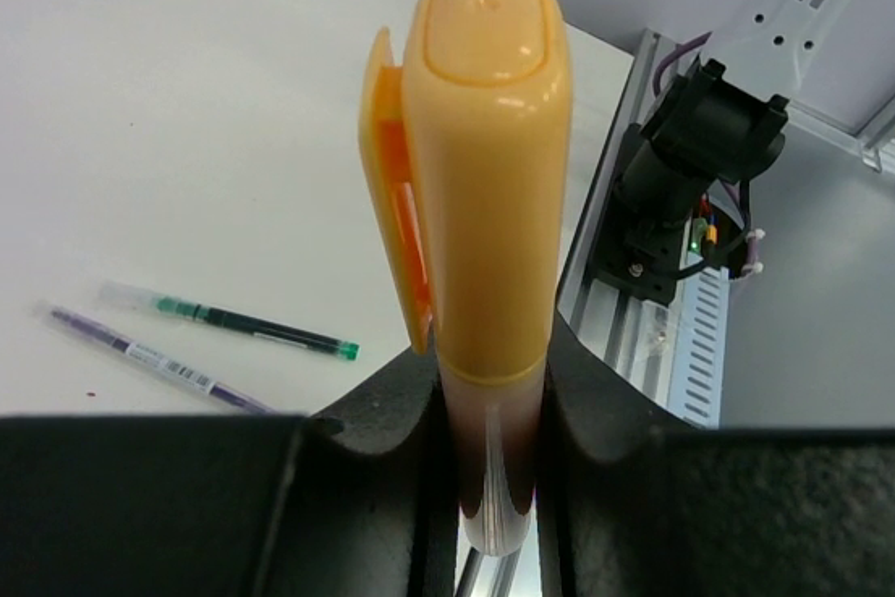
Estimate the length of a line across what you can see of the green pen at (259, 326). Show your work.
Real span ≈ 14.3 cm
Opposite edges: (101, 289), (356, 350)
Span in pixels = √((356 - 101)² + (350 - 289)²) = 262 px
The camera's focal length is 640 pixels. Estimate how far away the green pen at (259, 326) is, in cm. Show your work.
Distance = focal length · real span / span in pixels = 640 · 14.3 / 262 = 34.9 cm
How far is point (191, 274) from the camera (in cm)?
36.9
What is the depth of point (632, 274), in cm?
47.3
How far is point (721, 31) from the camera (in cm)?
41.7
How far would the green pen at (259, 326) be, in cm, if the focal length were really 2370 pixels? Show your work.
Distance = focal length · real span / span in pixels = 2370 · 14.3 / 262 = 129.4 cm
